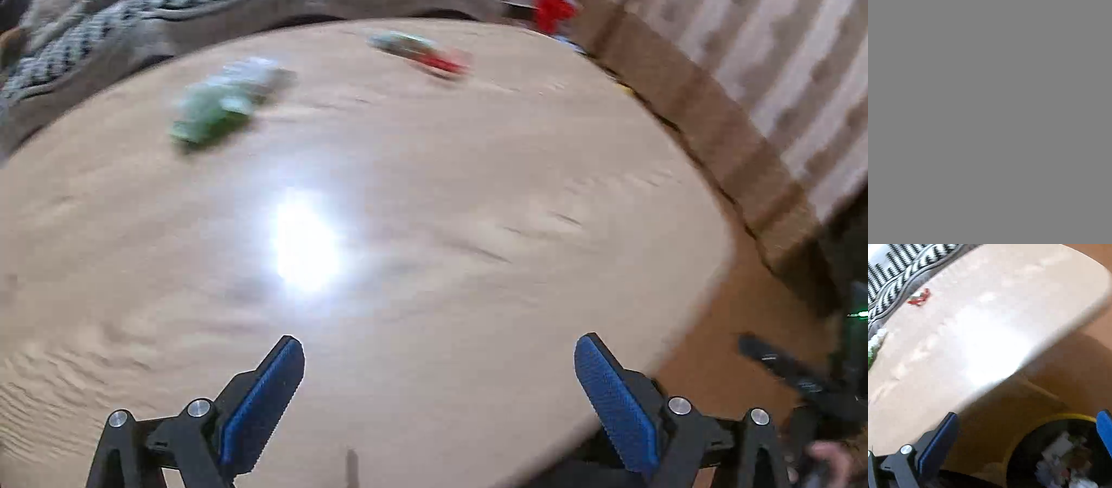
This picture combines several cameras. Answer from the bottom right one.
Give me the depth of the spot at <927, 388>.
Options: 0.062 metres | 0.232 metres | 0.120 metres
0.232 metres
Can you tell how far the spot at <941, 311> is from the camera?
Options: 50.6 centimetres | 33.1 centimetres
33.1 centimetres
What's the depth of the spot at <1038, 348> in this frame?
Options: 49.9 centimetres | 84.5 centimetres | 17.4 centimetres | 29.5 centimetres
17.4 centimetres
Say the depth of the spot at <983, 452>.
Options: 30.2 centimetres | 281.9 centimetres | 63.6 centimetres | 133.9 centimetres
63.6 centimetres
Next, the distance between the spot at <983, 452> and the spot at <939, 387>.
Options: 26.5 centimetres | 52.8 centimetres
52.8 centimetres
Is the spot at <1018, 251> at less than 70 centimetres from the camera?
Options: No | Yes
Yes
